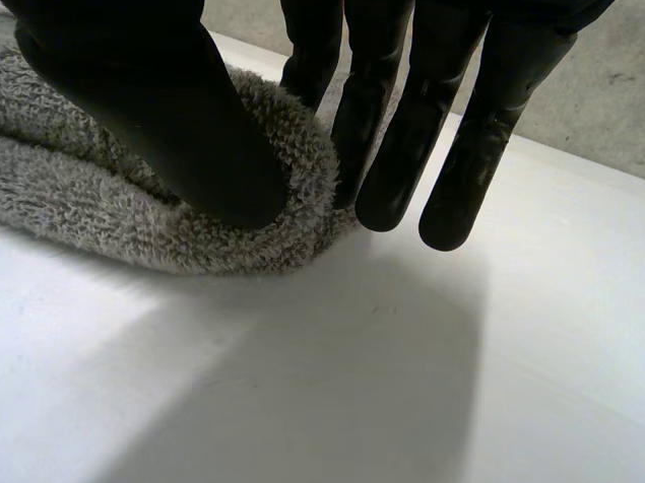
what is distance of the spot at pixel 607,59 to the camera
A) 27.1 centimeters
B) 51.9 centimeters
B
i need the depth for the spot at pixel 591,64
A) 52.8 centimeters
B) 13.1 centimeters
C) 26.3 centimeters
A
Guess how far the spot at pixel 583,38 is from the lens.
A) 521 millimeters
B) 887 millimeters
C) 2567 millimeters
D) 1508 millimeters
A
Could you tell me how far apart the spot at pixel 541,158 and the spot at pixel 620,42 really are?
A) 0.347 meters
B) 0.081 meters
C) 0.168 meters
C
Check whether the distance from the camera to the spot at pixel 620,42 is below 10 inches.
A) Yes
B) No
B
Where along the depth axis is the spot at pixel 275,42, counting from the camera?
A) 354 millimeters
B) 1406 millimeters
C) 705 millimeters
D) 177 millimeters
C
